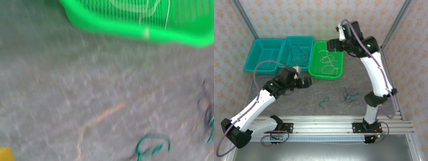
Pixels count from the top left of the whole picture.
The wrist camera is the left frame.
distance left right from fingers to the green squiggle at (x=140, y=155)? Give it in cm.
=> 3.4cm to the right
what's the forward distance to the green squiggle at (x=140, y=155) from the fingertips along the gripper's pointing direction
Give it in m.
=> 0.176m
